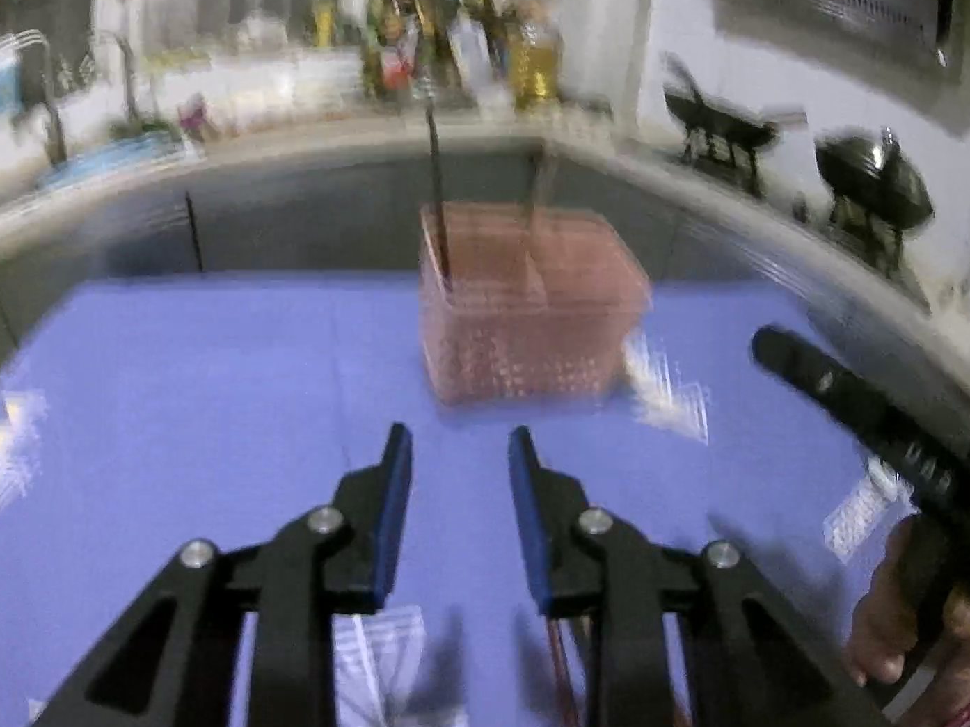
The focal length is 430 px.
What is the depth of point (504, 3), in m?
0.995
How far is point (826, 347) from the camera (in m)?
0.474
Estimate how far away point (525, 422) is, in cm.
31.9
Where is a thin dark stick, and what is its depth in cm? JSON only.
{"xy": [438, 206], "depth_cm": 31.5}
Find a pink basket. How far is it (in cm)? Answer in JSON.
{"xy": [538, 310], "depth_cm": 27.8}
